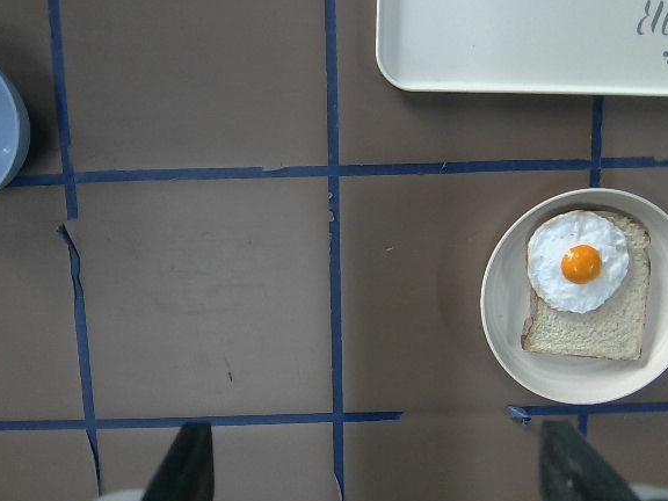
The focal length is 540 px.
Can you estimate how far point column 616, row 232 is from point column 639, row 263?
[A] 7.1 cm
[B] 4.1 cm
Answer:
[B] 4.1 cm
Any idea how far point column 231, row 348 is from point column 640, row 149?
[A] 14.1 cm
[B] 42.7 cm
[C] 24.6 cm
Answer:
[B] 42.7 cm
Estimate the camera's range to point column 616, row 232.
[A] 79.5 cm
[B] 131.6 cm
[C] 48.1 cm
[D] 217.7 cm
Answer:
[C] 48.1 cm
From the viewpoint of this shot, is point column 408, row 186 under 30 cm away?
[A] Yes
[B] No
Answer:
[B] No
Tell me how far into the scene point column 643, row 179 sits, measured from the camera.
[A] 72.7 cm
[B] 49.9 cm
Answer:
[B] 49.9 cm
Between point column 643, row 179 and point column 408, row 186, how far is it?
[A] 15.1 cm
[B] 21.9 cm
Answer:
[B] 21.9 cm
